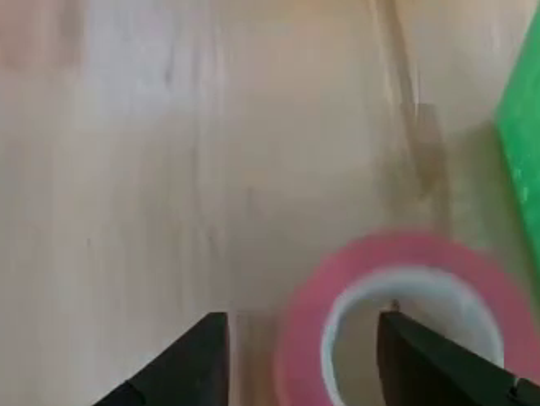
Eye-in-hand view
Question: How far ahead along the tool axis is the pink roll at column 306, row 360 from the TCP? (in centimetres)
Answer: 1.0

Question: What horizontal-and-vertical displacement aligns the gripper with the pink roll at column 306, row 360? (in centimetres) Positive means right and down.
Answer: -0.1, 1.0

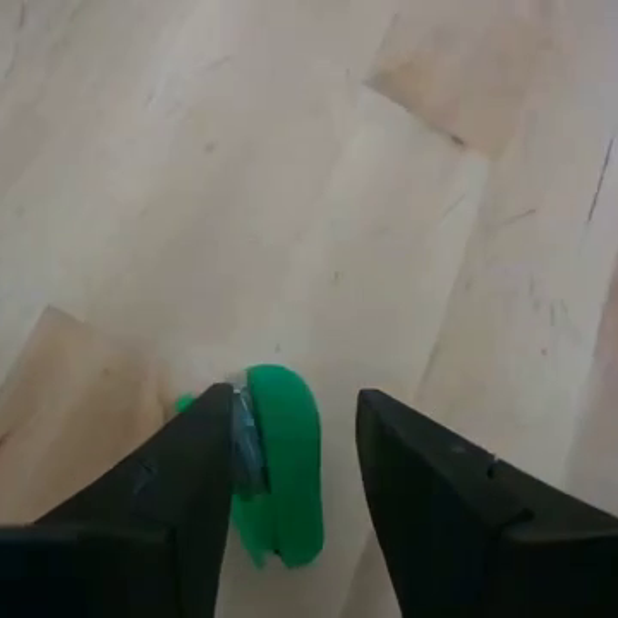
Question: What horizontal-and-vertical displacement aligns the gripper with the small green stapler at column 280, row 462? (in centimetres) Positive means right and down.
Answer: -0.3, 0.8

